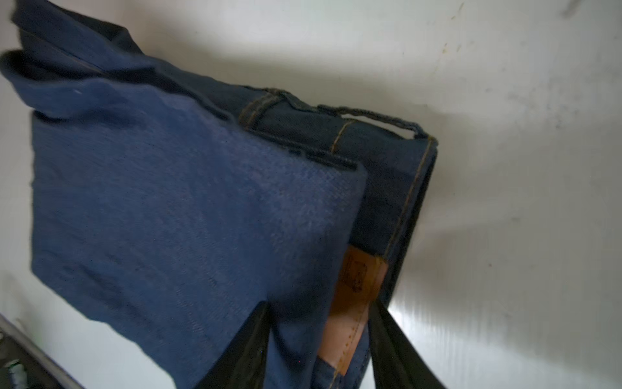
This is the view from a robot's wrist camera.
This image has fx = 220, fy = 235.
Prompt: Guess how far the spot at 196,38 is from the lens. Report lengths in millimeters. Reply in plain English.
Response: The spot at 196,38 sits 186 millimeters from the camera.

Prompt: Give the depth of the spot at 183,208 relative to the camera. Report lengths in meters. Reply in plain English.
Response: The spot at 183,208 appears at a camera distance of 0.123 meters.

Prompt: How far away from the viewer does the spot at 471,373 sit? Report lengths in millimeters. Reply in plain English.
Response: The spot at 471,373 sits 111 millimeters from the camera.

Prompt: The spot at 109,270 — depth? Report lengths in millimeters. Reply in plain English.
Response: The z-distance from the camera to the spot at 109,270 is 174 millimeters.

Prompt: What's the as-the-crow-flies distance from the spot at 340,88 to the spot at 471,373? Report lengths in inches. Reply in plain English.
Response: The distance separating the spot at 340,88 and the spot at 471,373 is roughly 6.4 inches.

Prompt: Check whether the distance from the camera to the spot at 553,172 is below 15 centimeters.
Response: Yes

